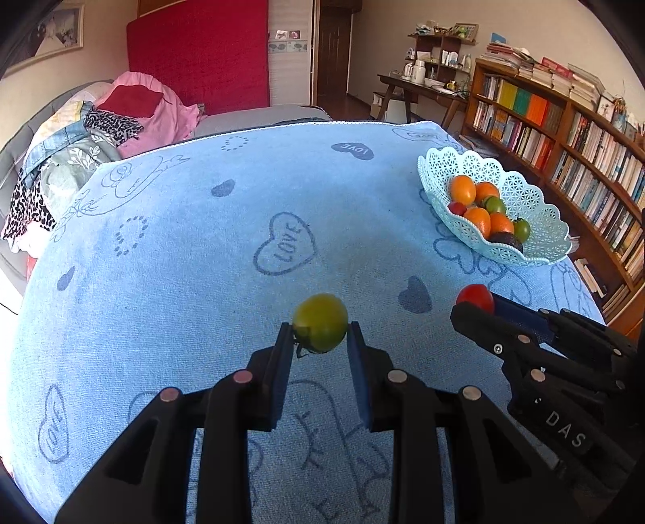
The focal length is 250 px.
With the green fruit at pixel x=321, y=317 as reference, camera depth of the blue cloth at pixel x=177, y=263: farther.
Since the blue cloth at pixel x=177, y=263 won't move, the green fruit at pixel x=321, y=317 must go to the left in the image to meet it.
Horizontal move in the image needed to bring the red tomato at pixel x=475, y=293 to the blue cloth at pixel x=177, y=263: left.
